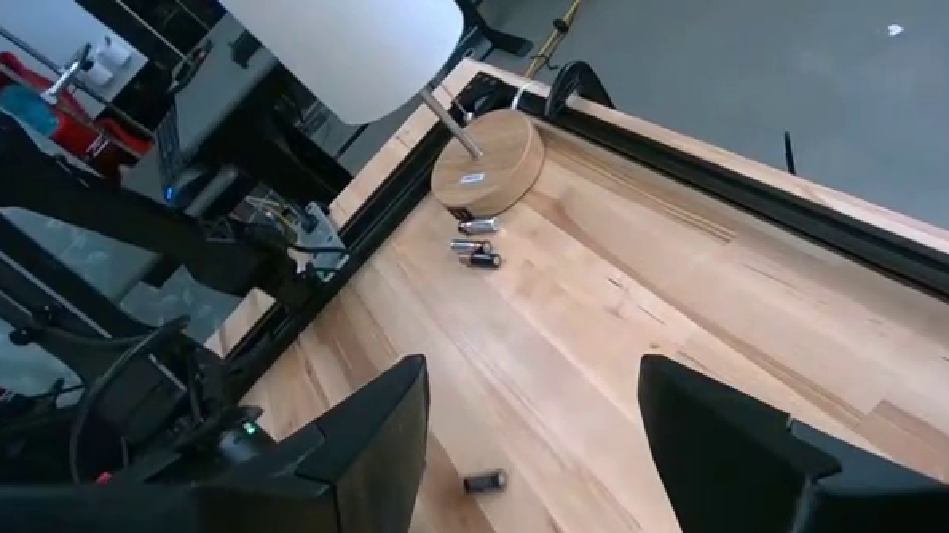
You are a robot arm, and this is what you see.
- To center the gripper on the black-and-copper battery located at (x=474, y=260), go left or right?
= left
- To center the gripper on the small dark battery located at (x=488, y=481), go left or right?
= left
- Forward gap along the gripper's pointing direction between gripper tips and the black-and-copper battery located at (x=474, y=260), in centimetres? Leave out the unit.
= 43.0
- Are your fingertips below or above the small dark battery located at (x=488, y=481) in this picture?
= above
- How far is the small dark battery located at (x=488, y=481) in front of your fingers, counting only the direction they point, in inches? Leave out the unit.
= 9.6
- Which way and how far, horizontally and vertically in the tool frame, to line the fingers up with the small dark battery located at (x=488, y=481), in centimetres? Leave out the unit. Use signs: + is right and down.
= [-1.5, 23.9]
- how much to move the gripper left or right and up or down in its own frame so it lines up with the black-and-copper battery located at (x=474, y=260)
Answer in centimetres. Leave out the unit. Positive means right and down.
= [-3.2, 11.0]
